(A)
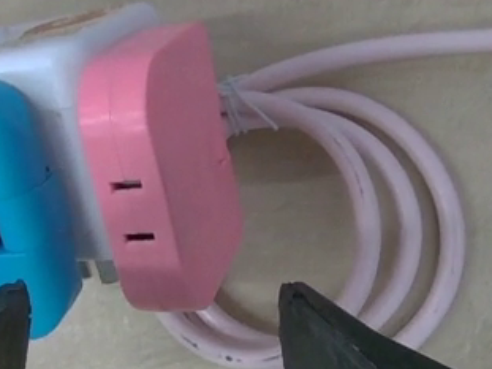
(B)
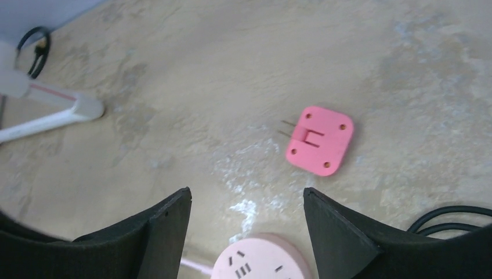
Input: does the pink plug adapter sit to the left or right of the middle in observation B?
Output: right
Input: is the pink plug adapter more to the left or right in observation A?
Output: left
